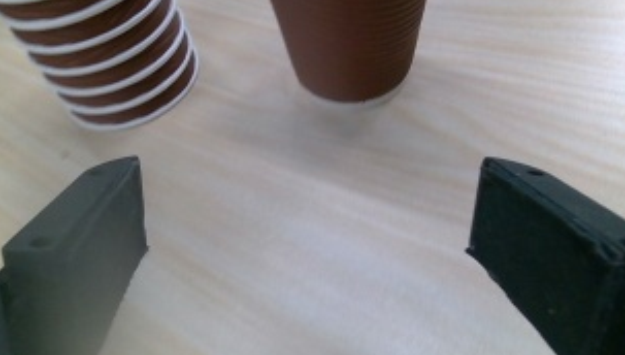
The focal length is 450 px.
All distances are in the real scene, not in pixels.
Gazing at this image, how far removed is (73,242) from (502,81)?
0.230 metres

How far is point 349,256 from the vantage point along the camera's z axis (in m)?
0.193

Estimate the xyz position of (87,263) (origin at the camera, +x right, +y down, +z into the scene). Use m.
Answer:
(-0.036, 0.014, 0.069)

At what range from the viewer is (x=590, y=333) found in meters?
0.074

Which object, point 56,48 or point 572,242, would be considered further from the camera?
point 56,48

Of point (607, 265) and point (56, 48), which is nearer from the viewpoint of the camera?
point (607, 265)

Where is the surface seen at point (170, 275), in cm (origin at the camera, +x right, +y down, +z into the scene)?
(-6.3, 4.3, 19.5)

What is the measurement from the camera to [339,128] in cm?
23.4

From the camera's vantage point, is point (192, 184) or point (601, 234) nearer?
point (601, 234)

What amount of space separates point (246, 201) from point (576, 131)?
0.515 feet

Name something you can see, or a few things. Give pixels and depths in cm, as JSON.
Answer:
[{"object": "single cup", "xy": [347, 1], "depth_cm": 18.1}]

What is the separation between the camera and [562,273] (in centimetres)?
7.8

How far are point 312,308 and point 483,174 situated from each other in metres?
0.106

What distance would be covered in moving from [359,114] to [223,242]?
0.097 meters

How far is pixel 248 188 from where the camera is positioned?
218 millimetres

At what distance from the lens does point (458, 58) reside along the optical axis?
10.04 inches

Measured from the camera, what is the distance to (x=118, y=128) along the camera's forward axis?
0.248m

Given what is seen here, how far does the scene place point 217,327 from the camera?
180 millimetres
